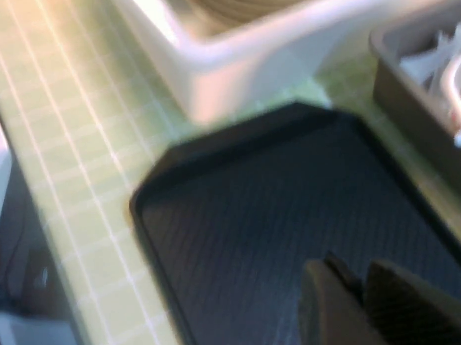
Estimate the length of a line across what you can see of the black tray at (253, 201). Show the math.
Real span: about 30.8 cm
Opposite edges: (145, 249), (426, 201)
Apparent span = sqrt((426 - 145)^2 + (249 - 201)^2) = 285 px
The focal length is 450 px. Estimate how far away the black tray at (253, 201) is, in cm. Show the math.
Distance from the camera = focal length * real span / apparent span = 450 * 30.8 / 285 = 48.6 cm
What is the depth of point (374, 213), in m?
0.495
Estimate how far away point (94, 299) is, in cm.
45.2
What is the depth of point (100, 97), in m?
0.577
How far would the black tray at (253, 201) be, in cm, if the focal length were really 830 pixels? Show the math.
Distance from the camera = focal length * real span / apparent span = 830 * 30.8 / 285 = 89.7 cm
